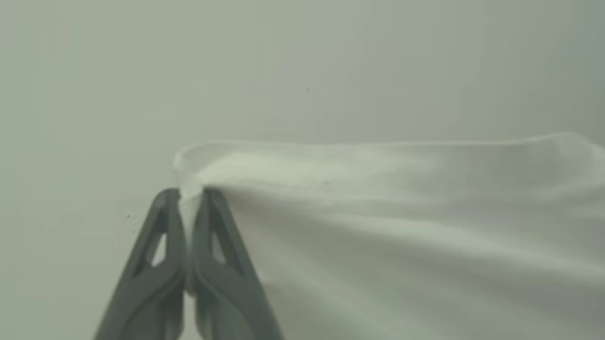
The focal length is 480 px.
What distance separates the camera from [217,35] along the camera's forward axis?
368 millimetres

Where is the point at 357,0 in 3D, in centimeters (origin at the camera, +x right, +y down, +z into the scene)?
(4.4, -14.2, 41.4)

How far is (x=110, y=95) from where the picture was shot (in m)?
0.341

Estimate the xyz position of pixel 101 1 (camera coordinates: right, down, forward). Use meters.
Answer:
(-0.149, -0.127, 0.337)

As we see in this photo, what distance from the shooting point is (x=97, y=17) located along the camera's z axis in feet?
1.102

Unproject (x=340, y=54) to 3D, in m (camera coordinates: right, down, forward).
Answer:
(0.030, -0.096, 0.408)

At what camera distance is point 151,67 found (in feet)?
1.150

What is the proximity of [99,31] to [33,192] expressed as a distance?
133mm

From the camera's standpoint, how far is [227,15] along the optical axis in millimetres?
371

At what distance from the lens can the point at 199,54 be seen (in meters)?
0.363

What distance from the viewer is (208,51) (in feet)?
1.200

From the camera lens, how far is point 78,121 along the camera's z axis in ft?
1.105

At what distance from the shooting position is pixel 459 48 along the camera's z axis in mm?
446
